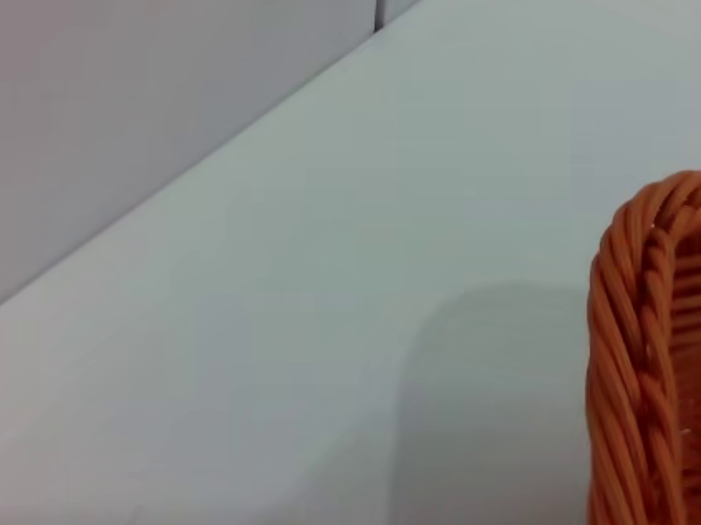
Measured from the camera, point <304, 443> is 31.0 cm away.
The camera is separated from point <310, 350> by 32.9 cm.
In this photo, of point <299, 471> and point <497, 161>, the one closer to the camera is point <299, 471>.
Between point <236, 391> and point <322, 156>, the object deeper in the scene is point <322, 156>.
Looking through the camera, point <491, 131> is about 38.9 cm away.
